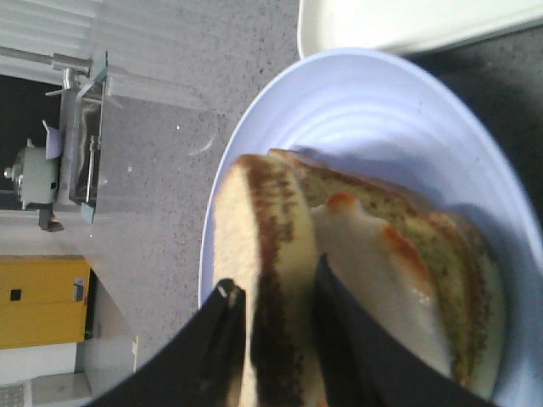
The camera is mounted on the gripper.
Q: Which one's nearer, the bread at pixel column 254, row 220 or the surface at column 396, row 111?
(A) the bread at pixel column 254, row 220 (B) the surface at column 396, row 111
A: A
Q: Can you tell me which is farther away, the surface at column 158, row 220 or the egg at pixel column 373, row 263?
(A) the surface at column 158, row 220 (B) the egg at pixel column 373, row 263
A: A
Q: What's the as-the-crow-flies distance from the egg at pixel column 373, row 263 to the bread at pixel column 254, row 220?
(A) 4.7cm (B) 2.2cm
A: A
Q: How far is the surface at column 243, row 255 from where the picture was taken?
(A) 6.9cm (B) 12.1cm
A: B
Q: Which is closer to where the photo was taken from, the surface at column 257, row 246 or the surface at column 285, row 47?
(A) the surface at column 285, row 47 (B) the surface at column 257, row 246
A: B
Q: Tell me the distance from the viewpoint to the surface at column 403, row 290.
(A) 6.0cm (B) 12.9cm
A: B
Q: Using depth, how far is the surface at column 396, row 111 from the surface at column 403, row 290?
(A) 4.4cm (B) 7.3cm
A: B
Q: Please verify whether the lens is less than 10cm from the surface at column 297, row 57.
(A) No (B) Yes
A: A
